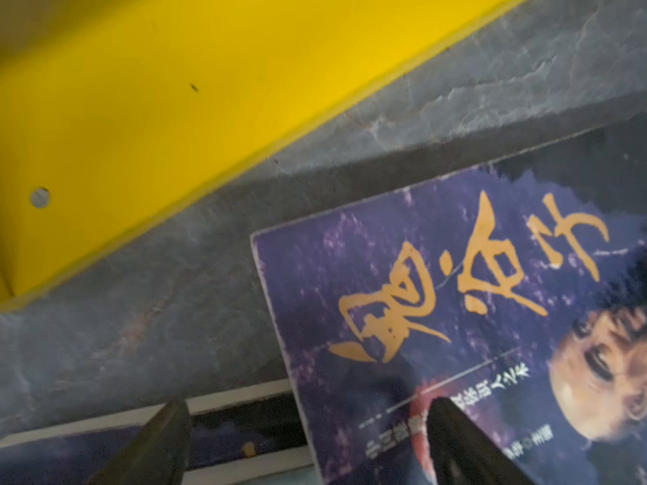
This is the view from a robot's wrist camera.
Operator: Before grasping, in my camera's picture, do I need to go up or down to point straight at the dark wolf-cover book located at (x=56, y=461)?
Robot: down
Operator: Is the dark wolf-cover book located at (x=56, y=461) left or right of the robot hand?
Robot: left
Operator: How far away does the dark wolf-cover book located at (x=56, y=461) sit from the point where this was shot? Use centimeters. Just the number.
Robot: 12.9
